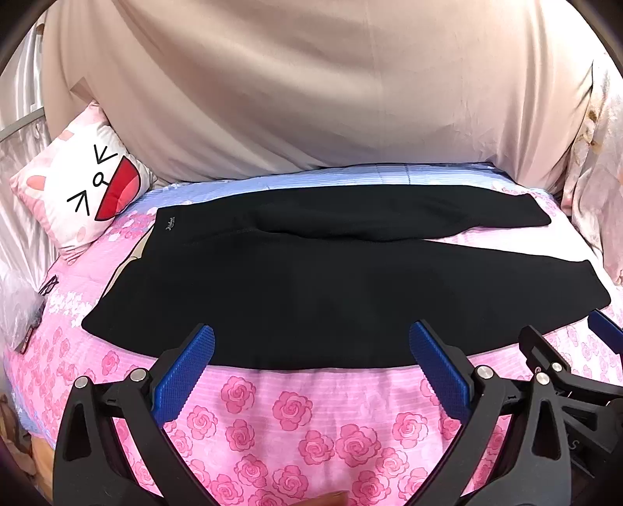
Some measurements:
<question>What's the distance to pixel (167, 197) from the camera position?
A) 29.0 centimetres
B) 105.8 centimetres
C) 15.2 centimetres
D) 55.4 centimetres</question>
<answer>D) 55.4 centimetres</answer>
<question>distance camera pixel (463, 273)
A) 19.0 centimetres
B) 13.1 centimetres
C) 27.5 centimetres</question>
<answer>C) 27.5 centimetres</answer>
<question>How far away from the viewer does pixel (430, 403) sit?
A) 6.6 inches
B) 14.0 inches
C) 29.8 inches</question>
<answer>A) 6.6 inches</answer>
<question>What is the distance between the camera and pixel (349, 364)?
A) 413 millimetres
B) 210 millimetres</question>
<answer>B) 210 millimetres</answer>
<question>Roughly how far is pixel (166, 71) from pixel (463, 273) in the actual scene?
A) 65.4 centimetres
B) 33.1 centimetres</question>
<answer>A) 65.4 centimetres</answer>
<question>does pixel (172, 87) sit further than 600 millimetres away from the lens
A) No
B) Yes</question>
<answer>A) No</answer>
